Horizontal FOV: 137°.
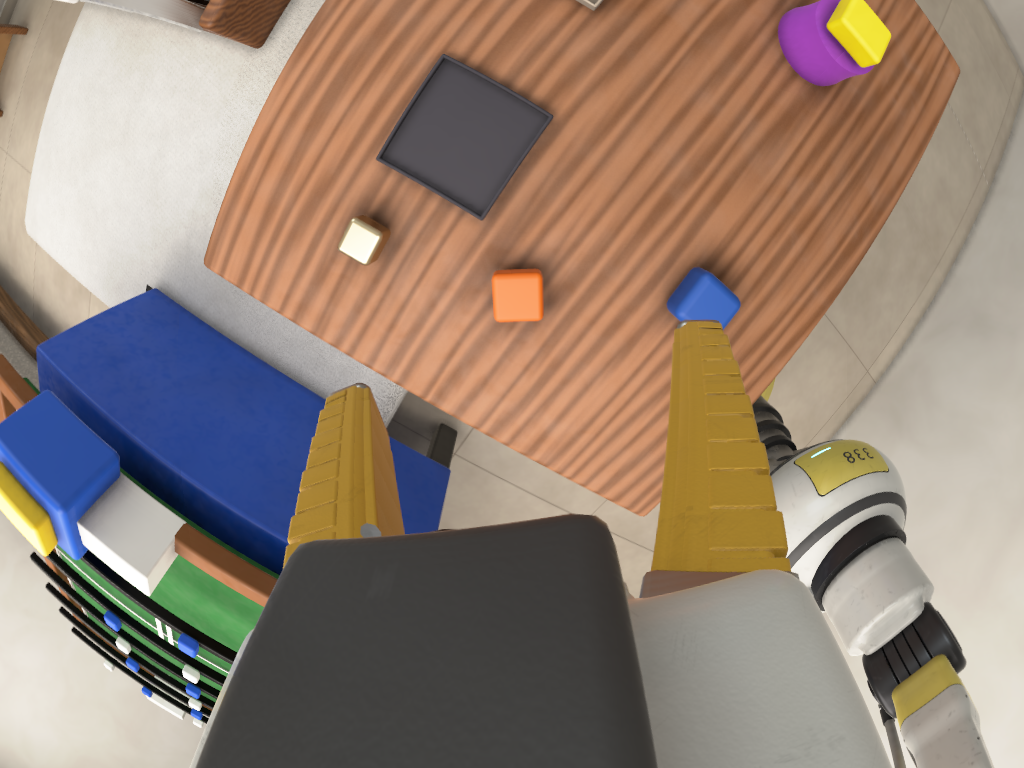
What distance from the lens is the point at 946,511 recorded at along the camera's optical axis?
2.728 ft

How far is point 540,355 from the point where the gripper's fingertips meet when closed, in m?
0.304

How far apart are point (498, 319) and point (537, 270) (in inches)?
2.48

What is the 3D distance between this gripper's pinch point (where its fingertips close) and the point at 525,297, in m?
0.256

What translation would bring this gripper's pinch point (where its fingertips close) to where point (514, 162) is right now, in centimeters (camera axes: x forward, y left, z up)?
(20.7, 0.2, 21.5)

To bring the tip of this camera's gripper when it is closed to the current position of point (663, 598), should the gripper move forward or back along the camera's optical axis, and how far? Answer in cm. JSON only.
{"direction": "back", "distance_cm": 12.3}

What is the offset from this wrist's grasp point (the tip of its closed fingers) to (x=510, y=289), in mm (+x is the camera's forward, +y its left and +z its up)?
(239, 6, 91)

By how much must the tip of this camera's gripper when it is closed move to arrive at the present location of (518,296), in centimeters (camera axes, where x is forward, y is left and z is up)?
(24.2, -0.2, 8.5)

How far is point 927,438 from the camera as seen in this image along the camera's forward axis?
101.6 centimetres

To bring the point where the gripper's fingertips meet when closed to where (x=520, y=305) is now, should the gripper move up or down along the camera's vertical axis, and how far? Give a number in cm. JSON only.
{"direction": "up", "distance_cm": 7.7}

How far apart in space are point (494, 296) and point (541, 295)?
4.6cm

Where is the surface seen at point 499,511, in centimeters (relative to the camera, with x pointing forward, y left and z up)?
(162.0, 4.9, -49.9)

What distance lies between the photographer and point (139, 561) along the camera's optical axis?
47.6cm

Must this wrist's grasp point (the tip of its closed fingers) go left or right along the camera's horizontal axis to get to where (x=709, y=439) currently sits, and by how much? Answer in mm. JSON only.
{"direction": "right", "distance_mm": 39}

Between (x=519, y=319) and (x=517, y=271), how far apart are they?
4.8cm

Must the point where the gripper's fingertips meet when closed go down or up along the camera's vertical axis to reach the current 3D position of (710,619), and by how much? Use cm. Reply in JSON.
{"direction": "down", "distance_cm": 2.8}

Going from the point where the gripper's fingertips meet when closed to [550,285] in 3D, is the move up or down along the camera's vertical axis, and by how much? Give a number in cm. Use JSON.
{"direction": "up", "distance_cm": 10.2}

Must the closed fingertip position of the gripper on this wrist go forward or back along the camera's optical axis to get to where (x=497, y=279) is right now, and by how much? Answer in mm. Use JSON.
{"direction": "forward", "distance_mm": 235}

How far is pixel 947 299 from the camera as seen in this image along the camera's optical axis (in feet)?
3.568

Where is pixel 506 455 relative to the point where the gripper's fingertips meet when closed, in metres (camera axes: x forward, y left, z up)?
(1.331, 0.024, -0.254)
